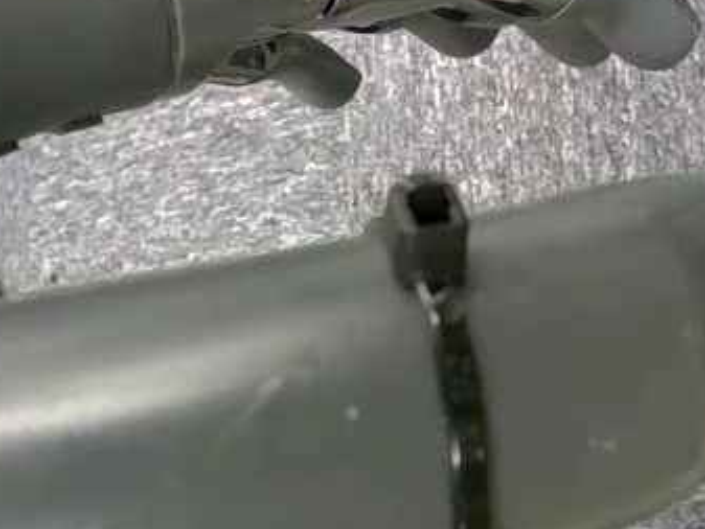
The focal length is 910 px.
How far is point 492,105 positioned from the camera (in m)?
0.697

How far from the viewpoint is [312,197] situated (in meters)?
0.815

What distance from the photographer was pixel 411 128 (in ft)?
2.448

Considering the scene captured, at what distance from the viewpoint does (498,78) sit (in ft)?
2.277

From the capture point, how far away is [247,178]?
34.03 inches

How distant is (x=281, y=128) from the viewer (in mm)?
841
